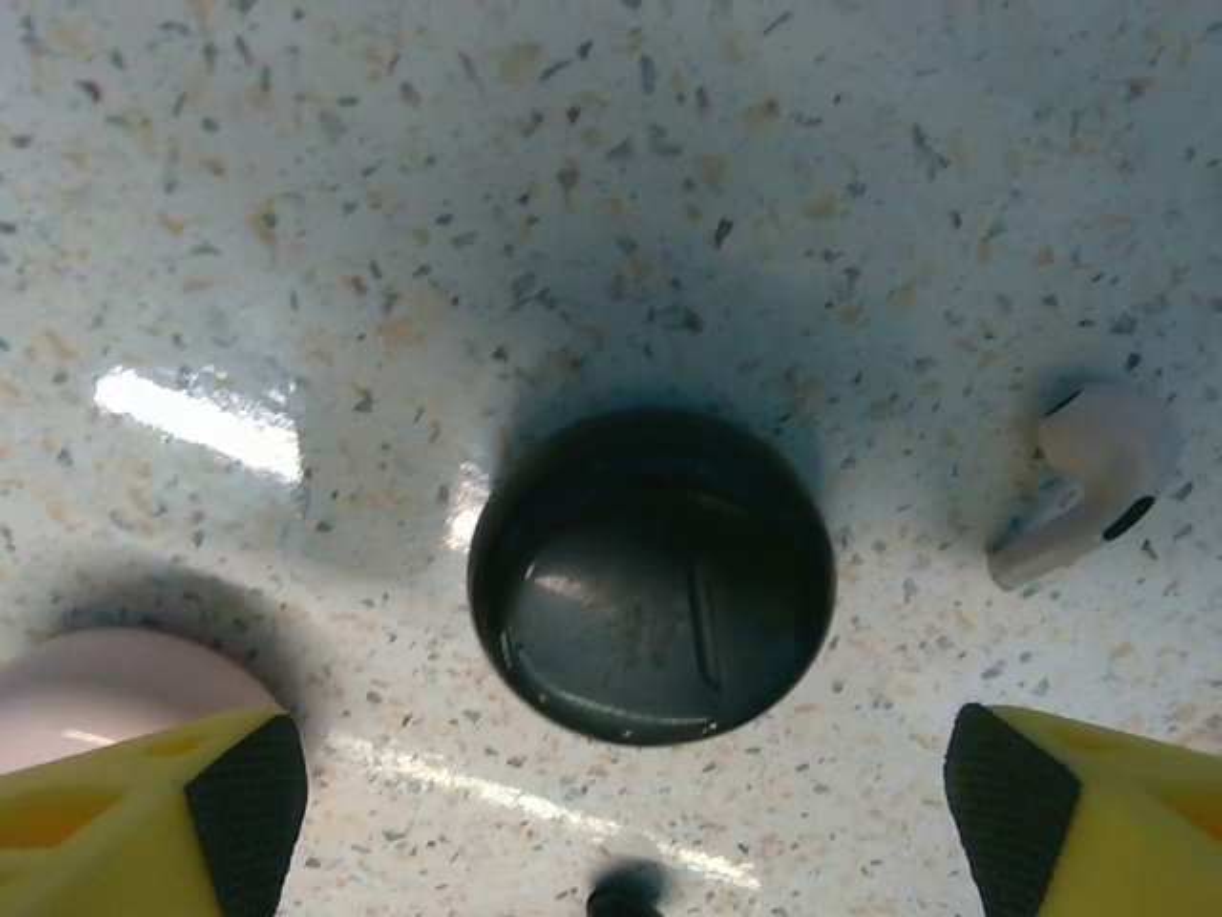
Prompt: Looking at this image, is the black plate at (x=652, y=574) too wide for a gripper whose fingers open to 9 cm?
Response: nope

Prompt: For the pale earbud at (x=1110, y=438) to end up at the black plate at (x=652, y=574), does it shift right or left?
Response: left

